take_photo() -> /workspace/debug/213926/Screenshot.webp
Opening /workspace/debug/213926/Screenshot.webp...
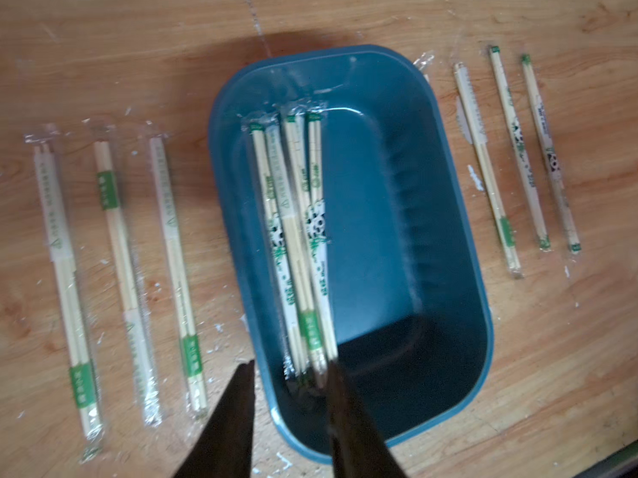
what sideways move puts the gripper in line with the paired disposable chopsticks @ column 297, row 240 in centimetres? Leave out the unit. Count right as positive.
+1.0
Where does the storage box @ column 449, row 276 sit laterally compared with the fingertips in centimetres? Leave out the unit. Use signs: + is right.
+13.1
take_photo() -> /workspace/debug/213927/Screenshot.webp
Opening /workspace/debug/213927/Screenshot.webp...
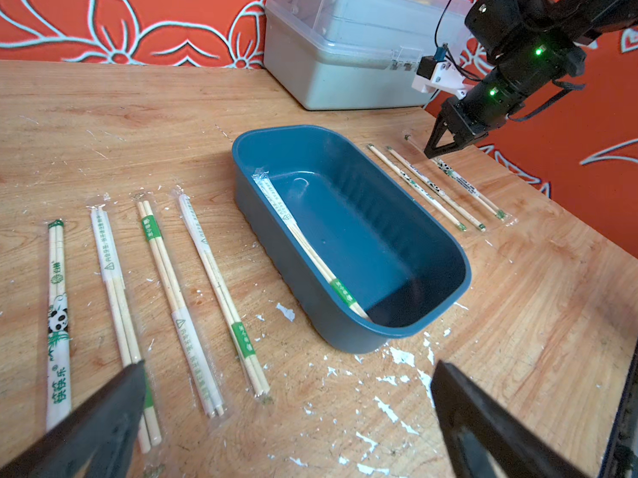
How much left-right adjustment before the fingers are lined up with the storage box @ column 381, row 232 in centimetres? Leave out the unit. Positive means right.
+11.4
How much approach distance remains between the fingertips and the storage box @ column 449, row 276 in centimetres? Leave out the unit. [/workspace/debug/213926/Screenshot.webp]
12.2
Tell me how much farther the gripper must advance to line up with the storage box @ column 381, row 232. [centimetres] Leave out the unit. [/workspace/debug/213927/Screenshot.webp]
23.0
